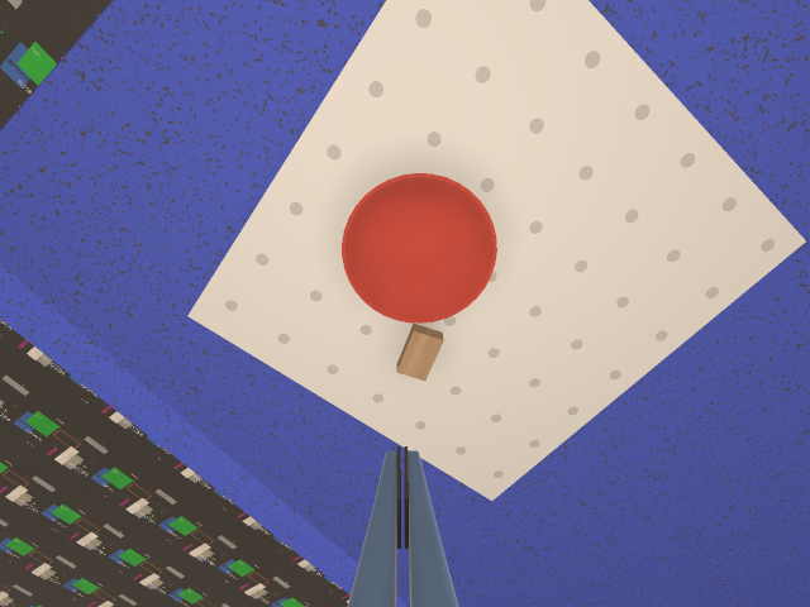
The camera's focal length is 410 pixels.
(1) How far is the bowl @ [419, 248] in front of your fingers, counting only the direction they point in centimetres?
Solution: 27.8 centimetres
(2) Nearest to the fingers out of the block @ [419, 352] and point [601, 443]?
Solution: The block @ [419, 352]
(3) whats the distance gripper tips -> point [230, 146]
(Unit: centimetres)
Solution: 32.6 centimetres
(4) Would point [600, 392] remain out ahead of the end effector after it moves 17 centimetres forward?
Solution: Yes
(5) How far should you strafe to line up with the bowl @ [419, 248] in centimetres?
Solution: Right: 1.6 centimetres
